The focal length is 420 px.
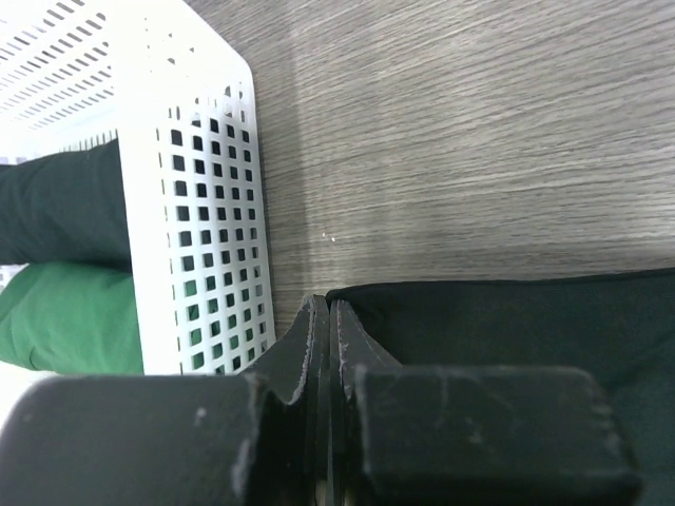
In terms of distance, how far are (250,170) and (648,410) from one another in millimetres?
206

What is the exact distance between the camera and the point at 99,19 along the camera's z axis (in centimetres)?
22.1

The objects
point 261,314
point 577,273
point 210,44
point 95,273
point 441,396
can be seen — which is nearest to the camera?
point 441,396

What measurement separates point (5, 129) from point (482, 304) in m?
0.41

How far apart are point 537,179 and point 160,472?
0.17 m

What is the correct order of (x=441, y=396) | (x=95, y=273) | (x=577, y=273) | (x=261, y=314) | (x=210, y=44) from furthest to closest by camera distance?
(x=95, y=273)
(x=261, y=314)
(x=210, y=44)
(x=577, y=273)
(x=441, y=396)

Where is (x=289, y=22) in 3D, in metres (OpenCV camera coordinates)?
(-0.027, -0.127, 0.225)

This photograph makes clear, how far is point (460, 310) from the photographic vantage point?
7.49 inches

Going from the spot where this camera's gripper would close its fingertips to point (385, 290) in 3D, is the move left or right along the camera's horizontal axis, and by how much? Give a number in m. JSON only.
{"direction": "right", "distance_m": 0.027}

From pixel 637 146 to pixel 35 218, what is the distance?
0.32m

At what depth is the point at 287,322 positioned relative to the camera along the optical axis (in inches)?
9.75

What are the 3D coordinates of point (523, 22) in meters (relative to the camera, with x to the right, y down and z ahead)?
(0.075, -0.094, 0.165)

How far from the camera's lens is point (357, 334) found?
104 mm

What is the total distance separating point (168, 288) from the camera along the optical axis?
0.14 meters

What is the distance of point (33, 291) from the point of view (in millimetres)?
281

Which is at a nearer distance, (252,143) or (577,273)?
(577,273)

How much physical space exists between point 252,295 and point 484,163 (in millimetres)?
131

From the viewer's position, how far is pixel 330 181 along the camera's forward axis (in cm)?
22.1

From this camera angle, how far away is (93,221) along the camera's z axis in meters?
0.23

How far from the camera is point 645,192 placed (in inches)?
5.90

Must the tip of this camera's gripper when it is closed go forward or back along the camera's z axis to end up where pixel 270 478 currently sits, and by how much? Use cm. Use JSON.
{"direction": "back", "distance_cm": 11.1}

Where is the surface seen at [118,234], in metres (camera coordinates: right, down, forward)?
(-0.118, -0.011, 0.221)

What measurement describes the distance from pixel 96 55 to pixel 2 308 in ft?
0.67

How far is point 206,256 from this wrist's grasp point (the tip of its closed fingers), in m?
0.07

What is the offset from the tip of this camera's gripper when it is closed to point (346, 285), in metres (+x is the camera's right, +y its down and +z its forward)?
(0.008, -0.002, 0.074)

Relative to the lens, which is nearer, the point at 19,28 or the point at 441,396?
the point at 441,396
